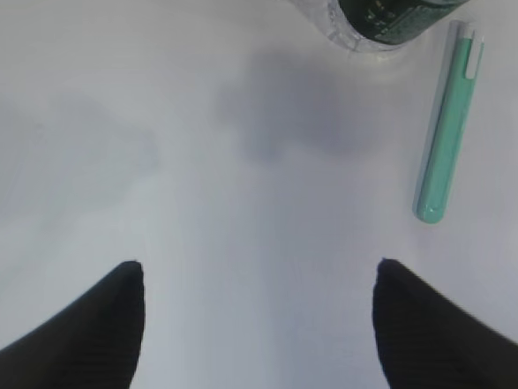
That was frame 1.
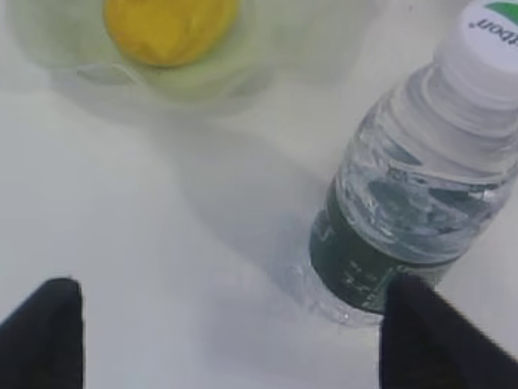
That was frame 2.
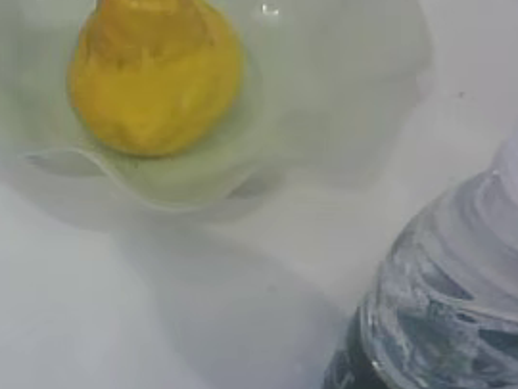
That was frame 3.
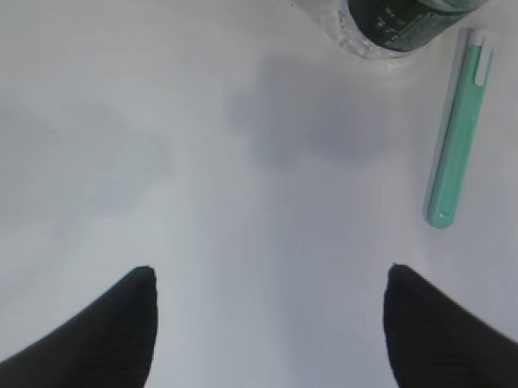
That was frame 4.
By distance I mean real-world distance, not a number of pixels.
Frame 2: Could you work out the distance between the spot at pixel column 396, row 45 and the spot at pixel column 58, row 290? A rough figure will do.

361 millimeters

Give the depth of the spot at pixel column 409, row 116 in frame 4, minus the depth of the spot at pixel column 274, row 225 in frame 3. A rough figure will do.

-130 millimeters

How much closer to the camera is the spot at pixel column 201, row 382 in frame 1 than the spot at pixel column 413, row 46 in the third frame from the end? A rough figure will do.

173 millimeters

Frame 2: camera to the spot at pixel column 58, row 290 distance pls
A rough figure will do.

111 millimeters

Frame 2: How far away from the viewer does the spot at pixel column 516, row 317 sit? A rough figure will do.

364 millimeters

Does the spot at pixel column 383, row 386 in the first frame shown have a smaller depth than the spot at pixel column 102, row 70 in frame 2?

Yes

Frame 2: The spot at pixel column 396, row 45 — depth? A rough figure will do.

438 millimeters

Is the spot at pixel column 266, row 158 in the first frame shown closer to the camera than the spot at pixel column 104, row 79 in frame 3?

Yes

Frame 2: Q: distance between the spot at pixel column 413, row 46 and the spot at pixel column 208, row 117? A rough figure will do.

138 millimeters

